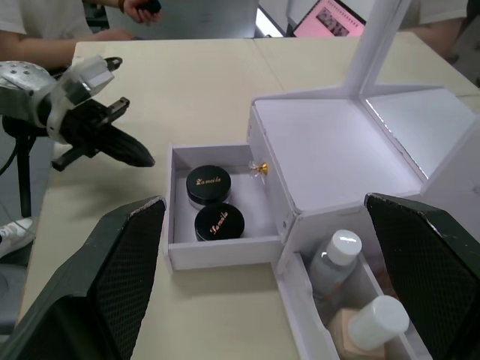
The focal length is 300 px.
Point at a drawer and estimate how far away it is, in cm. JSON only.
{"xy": [259, 247], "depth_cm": 30.2}
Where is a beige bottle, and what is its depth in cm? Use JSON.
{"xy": [361, 333], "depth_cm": 21.2}
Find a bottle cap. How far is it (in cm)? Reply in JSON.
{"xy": [382, 320], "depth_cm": 19.7}
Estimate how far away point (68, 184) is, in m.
0.395
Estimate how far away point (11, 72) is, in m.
0.327
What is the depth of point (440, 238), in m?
0.067
